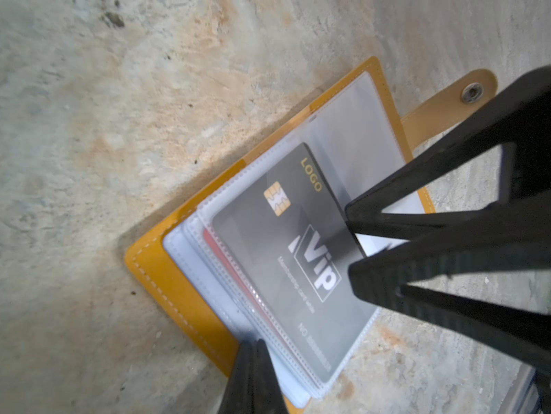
Guess the length of the grey Vip card. In inches, please. A rough figure will do.
=> 3 inches
